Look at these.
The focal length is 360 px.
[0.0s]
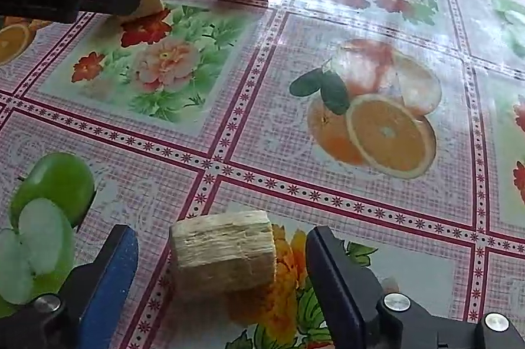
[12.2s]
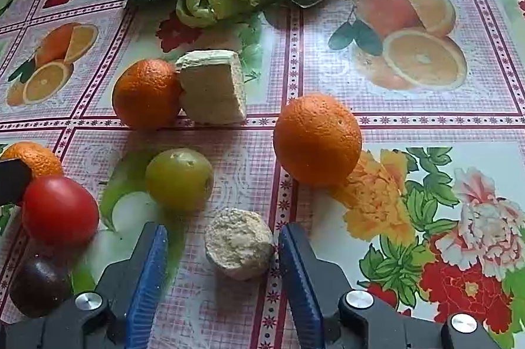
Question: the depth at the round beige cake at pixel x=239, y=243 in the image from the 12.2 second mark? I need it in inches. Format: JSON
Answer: {"estimate_in": 4.5}

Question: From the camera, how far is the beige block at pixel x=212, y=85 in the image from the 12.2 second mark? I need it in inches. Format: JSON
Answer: {"estimate_in": 6.2}

